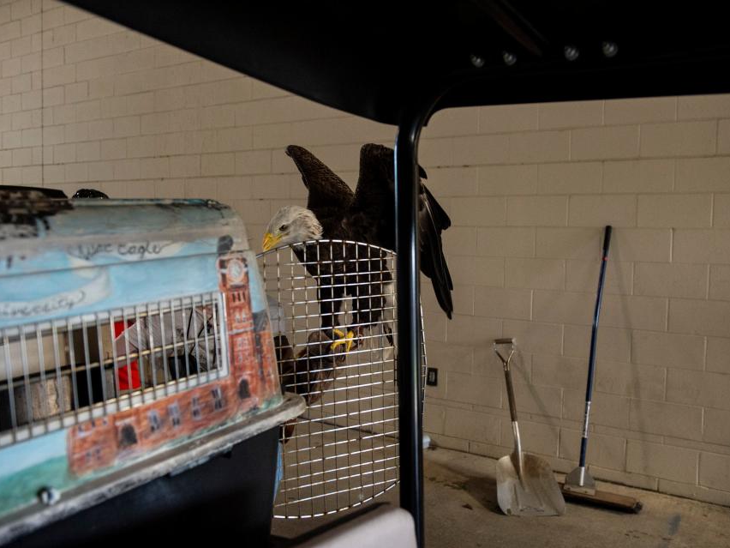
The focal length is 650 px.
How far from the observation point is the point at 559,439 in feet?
11.0

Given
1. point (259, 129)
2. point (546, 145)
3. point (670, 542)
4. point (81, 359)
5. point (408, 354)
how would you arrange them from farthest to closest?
point (259, 129)
point (546, 145)
point (670, 542)
point (408, 354)
point (81, 359)

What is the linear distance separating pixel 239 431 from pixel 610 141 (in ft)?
9.05

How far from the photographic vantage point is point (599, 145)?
312cm

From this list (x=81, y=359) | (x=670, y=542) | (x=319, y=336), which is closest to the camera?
(x=81, y=359)

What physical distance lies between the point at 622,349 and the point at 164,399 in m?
2.83

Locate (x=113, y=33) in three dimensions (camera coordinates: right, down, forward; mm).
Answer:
(-1877, -1791, 4874)

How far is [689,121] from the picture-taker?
2.91 m

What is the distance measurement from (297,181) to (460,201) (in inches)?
43.6

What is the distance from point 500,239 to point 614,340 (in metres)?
0.75

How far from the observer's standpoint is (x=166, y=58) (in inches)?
181

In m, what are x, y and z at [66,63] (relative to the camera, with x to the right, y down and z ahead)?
(-2.37, -1.67, 5.19)

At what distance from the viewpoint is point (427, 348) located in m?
3.74

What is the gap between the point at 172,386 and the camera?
2.47ft

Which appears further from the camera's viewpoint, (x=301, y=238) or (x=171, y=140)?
(x=171, y=140)

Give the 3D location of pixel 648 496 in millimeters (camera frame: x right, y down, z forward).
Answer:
(1346, 1055, 3100)

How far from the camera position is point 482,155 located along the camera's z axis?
345 centimetres

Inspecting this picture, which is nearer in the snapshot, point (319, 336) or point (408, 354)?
point (408, 354)

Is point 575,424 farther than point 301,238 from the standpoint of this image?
Yes

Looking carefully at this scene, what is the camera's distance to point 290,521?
300 cm

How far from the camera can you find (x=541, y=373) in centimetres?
336

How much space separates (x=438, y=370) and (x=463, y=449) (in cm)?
47

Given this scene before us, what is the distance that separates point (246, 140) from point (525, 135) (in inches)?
74.1
